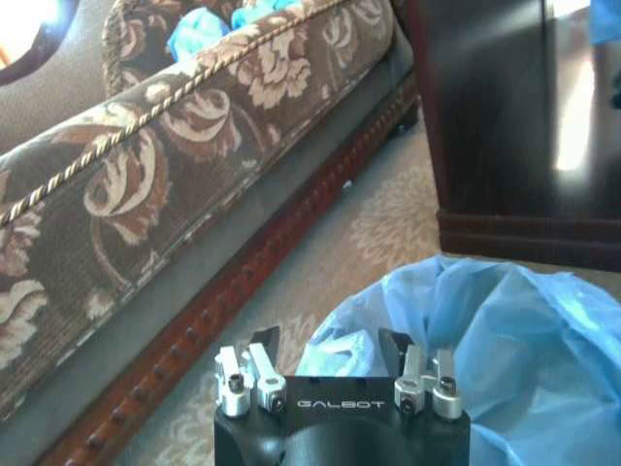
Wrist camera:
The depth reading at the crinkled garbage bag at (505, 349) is 21.9 cm.
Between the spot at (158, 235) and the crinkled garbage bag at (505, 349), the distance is 49.6 cm.
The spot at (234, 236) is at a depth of 71.8 cm.
